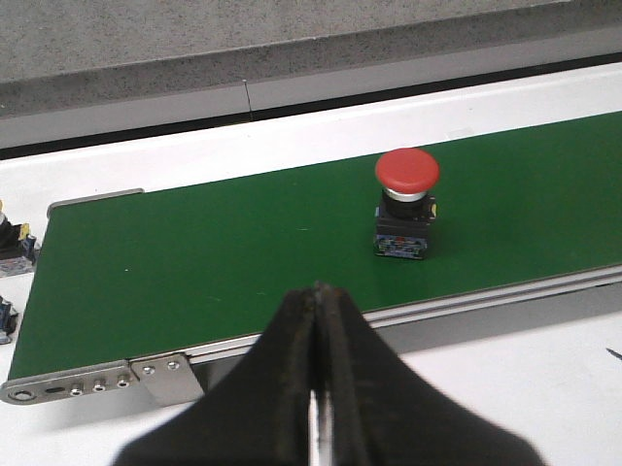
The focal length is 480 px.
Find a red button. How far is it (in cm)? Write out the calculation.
Pixel: (406, 170)
Edges: (375, 170), (438, 170)
Span in pixels = 438 - 375 = 63 px
Actual span: about 3.8 cm
Depth = focal length * actual span / span in pixels = 480 * 3.8 / 63 = 29.0 cm
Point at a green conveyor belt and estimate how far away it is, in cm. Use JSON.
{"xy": [162, 271], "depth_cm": 34.4}
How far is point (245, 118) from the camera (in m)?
0.58
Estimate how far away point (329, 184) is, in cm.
39.2
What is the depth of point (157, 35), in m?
0.52
